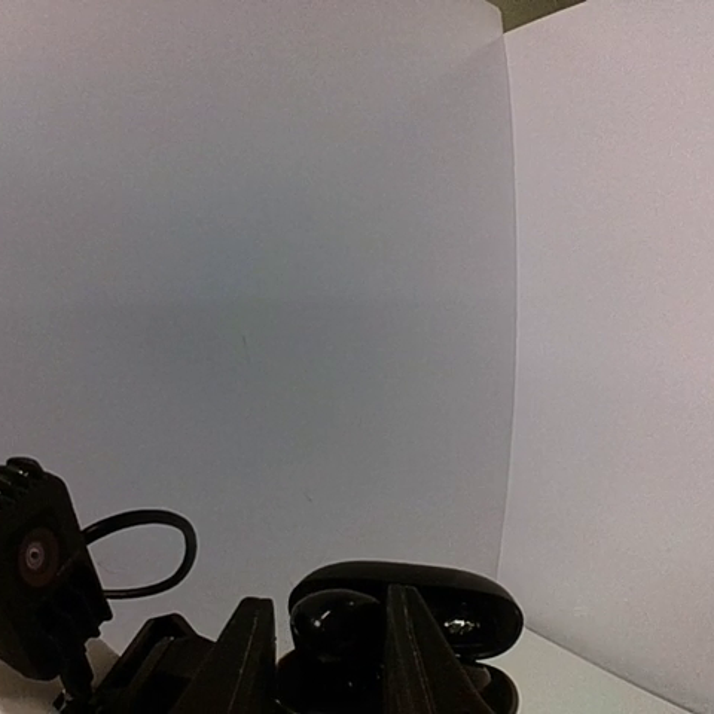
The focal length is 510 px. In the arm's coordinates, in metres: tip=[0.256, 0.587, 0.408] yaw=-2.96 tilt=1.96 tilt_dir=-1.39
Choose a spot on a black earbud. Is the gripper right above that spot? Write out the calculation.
Black earbud: pixel (339, 632)
Where the gripper would land: (322, 618)
Error right in the picture: about 0.004 m
Error up in the picture: about -0.002 m
Picture right, in the arm's axes = (cos(yaw), sin(yaw)) = (cos(-2.96), sin(-2.96)) = (-0.984, -0.181)
Picture up, in the arm's axes = (-sin(yaw), cos(yaw)) = (0.181, -0.984)
Move = error right * picture right + error up * picture up = 0.004 * (-0.984, -0.181) + (-0.002) * (0.181, -0.984) = (-0.004, 0.001) m
Goal = tip + move = (0.256, 0.587) + (-0.004, 0.001) = (0.252, 0.588) m
Distance to move = sqrt((-0.004)^2 + 0.001^2) = 0.004 m
Lined up (within 0.02 m)? 0.004 < 0.02, so yes
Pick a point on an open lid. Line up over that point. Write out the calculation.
Open lid: pixel (463, 603)
Where the gripper would land: (322, 618)
Error right in the picture: about 0.031 m
Error up in the picture: about 0.006 m
Picture right, in the arm's axes = (cos(yaw), sin(yaw)) = (cos(-2.96), sin(-2.96)) = (-0.984, -0.181)
Picture up, in the arm's axes = (-sin(yaw), cos(yaw)) = (0.181, -0.984)
Move = error right * picture right + error up * picture up = 0.031 * (-0.984, -0.181) + 0.006 * (0.181, -0.984) = (-0.029, -0.012) m
Goal = tip + move = (0.256, 0.587) + (-0.029, -0.012) = (0.227, 0.575) m
Distance to move = sqrt((-0.029)^2 + (-0.012)^2) = 0.031 m
Lined up already (within 0.02 m)? 0.031 >= 0.02, so no
